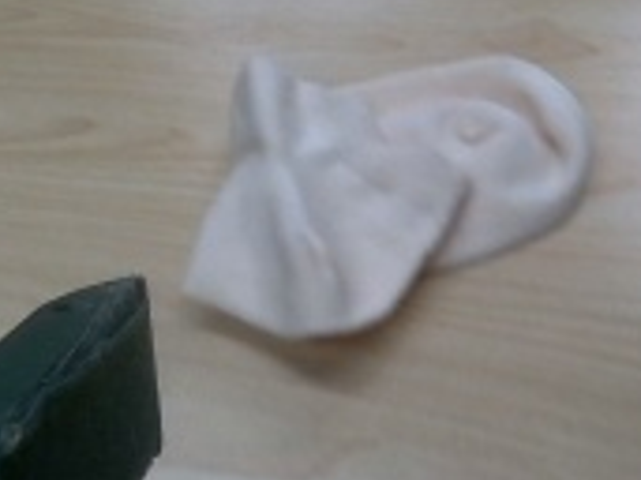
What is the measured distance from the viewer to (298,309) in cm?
19.8

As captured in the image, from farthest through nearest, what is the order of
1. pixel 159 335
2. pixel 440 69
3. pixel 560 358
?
pixel 440 69
pixel 159 335
pixel 560 358

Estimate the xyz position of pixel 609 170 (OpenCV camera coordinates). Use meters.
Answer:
(0.083, -0.020, 0.227)

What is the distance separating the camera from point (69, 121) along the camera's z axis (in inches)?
11.70

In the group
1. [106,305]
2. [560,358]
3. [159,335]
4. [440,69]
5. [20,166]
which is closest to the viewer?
[106,305]

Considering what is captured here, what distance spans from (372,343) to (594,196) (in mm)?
76

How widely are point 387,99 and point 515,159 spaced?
0.171 feet

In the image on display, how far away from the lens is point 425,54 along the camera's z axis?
0.283m

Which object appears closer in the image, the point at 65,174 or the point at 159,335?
the point at 159,335

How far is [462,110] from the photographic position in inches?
9.58

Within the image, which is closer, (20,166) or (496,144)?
(496,144)

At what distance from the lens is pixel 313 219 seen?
211mm

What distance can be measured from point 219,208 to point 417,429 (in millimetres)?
82

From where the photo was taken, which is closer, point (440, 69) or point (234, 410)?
point (234, 410)

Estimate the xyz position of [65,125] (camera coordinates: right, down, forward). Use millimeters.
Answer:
(-87, -39, 295)

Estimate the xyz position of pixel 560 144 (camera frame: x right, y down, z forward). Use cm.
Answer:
(7.0, -2.8, 23.2)

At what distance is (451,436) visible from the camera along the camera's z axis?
0.182 metres

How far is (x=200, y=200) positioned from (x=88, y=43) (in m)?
0.113

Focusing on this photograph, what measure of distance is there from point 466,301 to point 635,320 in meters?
0.042

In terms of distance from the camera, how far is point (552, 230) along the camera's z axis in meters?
0.217

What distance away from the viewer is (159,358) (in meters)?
0.216

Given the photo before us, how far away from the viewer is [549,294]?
20.2 cm
